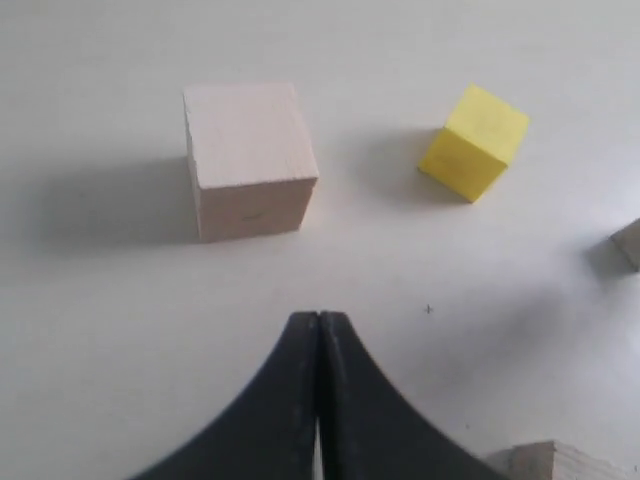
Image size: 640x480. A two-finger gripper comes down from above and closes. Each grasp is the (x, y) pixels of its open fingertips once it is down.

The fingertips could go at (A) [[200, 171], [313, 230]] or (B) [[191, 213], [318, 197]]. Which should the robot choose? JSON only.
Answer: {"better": "B", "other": "finger_hits_object"}

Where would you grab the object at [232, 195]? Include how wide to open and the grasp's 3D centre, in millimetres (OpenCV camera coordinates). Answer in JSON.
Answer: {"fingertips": [[190, 208], [317, 193]], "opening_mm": 90, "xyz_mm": [-43, -12, 346]}

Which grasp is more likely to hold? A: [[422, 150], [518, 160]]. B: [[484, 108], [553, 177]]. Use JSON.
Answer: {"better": "A", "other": "slips"}

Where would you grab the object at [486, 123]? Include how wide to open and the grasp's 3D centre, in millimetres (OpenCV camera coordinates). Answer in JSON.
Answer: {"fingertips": [[431, 120], [512, 168]], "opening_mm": 82, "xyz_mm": [135, -65, 435]}

